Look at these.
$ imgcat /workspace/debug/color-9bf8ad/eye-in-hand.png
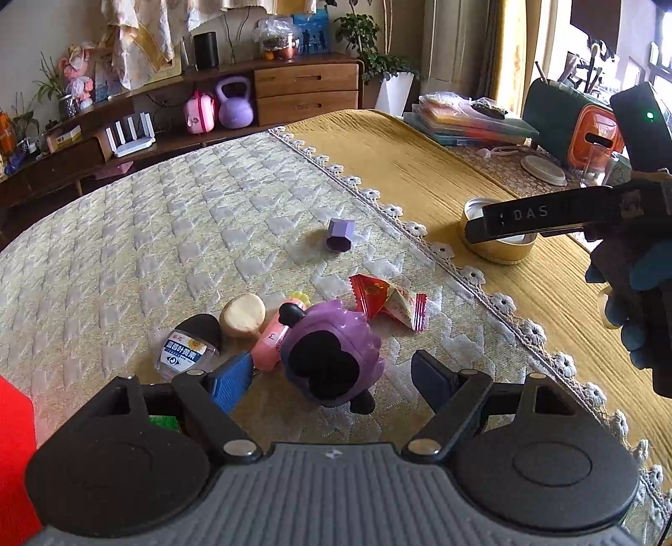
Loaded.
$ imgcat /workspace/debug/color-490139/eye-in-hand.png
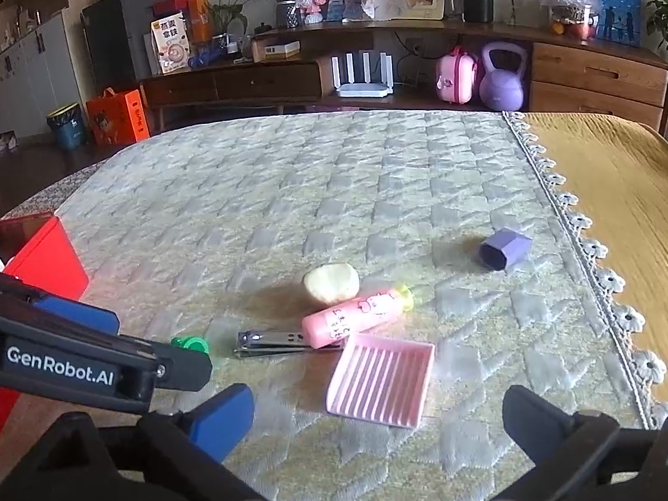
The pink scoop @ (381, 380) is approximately 4.4 centimeters in width.
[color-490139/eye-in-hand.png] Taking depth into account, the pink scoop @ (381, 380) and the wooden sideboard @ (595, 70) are 147.8 centimeters apart.
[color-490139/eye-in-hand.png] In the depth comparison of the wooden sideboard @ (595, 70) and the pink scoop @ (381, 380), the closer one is the pink scoop.
